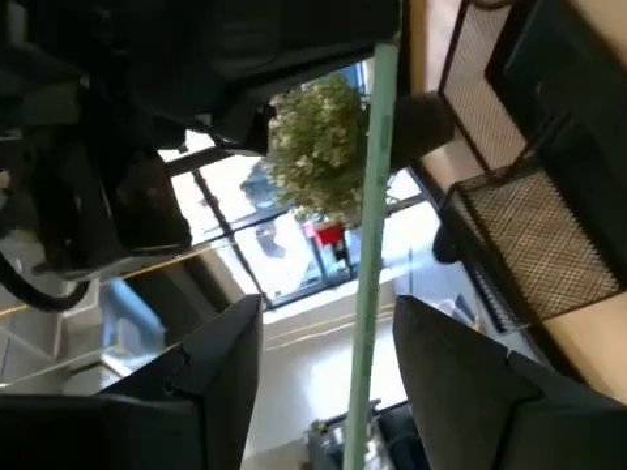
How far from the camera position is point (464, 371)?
0.231ft

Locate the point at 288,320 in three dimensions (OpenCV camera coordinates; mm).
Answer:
(-298, 972, 4785)

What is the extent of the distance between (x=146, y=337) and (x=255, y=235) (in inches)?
54.23

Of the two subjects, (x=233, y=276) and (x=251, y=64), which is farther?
(x=233, y=276)

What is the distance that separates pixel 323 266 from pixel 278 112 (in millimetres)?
4261

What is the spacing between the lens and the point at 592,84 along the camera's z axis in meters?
0.272

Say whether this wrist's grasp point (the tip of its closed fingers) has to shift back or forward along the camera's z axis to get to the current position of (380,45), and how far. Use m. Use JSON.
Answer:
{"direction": "forward", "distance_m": 0.025}

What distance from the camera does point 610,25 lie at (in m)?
0.252

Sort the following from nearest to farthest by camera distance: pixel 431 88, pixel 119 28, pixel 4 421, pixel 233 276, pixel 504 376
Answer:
pixel 4 421 < pixel 504 376 < pixel 119 28 < pixel 431 88 < pixel 233 276

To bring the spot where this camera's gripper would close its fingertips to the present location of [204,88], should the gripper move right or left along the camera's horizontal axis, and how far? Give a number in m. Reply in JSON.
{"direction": "left", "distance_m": 0.040}

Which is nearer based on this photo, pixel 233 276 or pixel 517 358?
pixel 517 358

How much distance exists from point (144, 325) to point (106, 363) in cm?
57.7

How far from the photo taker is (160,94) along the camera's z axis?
0.430ft

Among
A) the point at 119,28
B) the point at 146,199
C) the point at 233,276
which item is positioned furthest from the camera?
the point at 233,276

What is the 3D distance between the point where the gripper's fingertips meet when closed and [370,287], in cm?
3.0

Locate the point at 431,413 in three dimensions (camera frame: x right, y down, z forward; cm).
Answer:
(2.3, 3.5, 8.3)

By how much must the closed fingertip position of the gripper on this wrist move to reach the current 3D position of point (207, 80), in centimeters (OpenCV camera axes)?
(-3.9, -7.0, 2.5)

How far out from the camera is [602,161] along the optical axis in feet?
0.940

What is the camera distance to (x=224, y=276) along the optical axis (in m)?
4.279

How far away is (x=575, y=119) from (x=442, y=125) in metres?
0.197

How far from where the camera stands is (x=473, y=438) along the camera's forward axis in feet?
0.223

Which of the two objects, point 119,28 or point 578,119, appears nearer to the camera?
point 119,28

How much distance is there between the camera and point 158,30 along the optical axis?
0.124 meters

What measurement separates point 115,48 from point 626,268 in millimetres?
336

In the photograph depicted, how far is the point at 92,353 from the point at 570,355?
3138mm

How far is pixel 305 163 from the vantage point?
0.428 m

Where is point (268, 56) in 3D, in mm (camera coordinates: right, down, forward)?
(-15, -57, 134)
